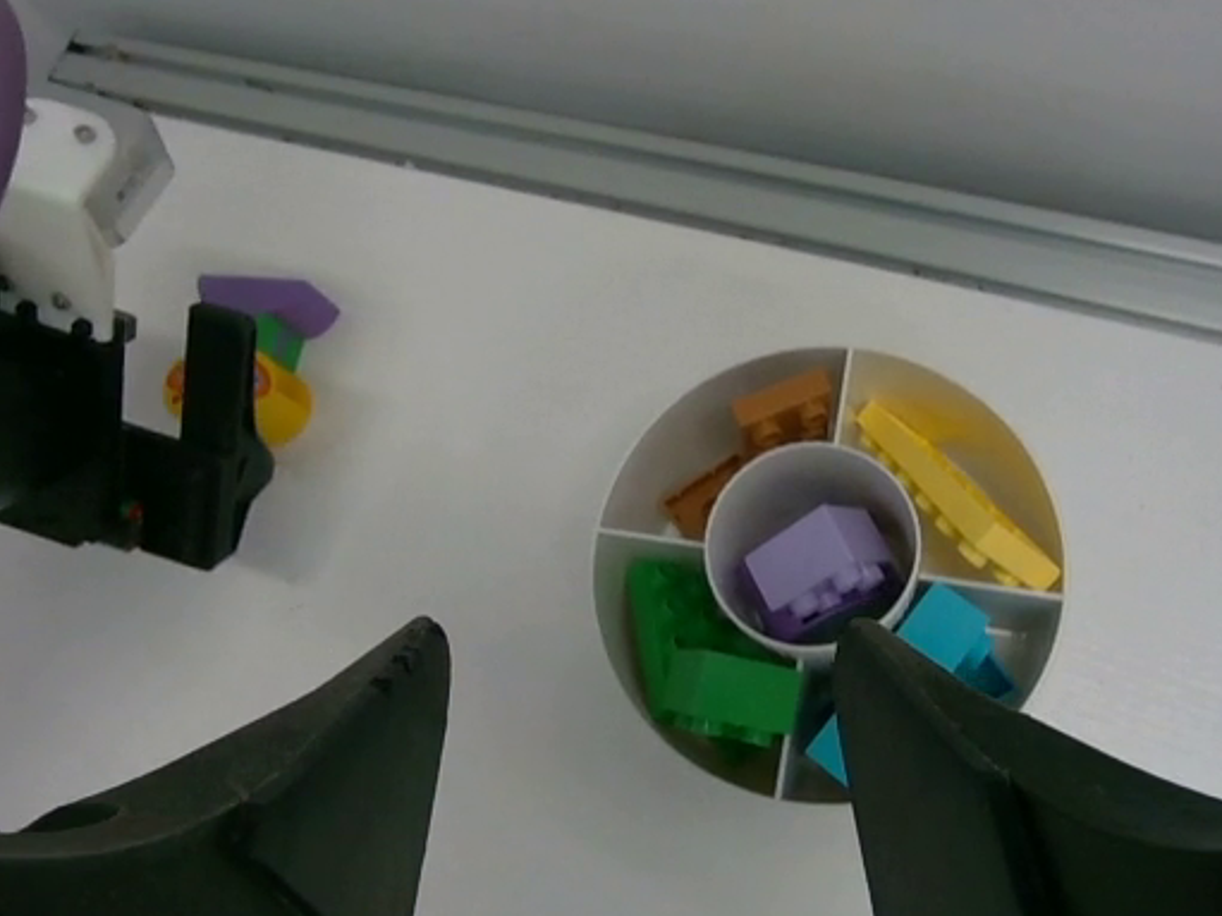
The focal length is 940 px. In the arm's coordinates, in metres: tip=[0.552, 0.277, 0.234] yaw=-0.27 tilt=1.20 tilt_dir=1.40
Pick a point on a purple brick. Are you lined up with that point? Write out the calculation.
Purple brick: pixel (814, 563)
Going straight down, the gripper lands at: (754, 730)
Gap right in the image ~ 0.021 m
Gap up in the image ~ 0.046 m
Image right, in the arm's axes = (cos(yaw), sin(yaw)) = (cos(-0.27), sin(-0.27)) = (0.964, -0.267)
Image up, in the arm's axes = (-sin(yaw), cos(yaw)) = (0.267, 0.964)
Move = gap right * image right + gap up * image up = 0.021 * (0.964, -0.267) + 0.046 * (0.267, 0.964) = (0.033, 0.039) m
Target = tip + move = (0.552, 0.277) + (0.033, 0.039) = (0.585, 0.316) m
Length of the move = sqrt(0.033**2 + 0.039**2) = 0.051 m
Lined up (within 0.02 m)? 0.051 >= 0.02, so no
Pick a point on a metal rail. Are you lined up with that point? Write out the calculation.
Metal rail: pixel (713, 156)
Going straight down, the gripper lands at: (754, 730)
Gap right in the image ~ -0.021 m
Gap up in the image ~ 0.294 m
Image right, in the arm's axes = (cos(yaw), sin(yaw)) = (cos(-0.27), sin(-0.27)) = (0.964, -0.267)
Image up, in the arm's axes = (-sin(yaw), cos(yaw)) = (0.267, 0.964)
Move = gap right * image right + gap up * image up = -0.021 * (0.964, -0.267) + 0.294 * (0.267, 0.964) = (0.058, 0.289) m
Target = tip + move = (0.552, 0.277) + (0.058, 0.289) = (0.610, 0.566) m
Length of the move = sqrt(0.058**2 + 0.289**2) = 0.295 m
Lined up (within 0.02 m)? 0.295 >= 0.02, so no
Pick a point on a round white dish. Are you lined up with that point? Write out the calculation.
Round white dish: pixel (666, 479)
Going straight down, the gripper lands at: (754, 730)
Gap right in the image ~ -0.031 m
Gap up in the image ~ 0.091 m
Image right, in the arm's axes = (cos(yaw), sin(yaw)) = (cos(-0.27), sin(-0.27)) = (0.964, -0.267)
Image up, in the arm's axes = (-sin(yaw), cos(yaw)) = (0.267, 0.964)
Move = gap right * image right + gap up * image up = -0.031 * (0.964, -0.267) + 0.091 * (0.267, 0.964) = (-0.006, 0.096) m
Target = tip + move = (0.552, 0.277) + (-0.006, 0.096) = (0.546, 0.373) m
Length of the move = sqrt((-0.006)**2 + 0.096**2) = 0.096 m
Lined up (within 0.02 m)? 0.096 >= 0.02, so no
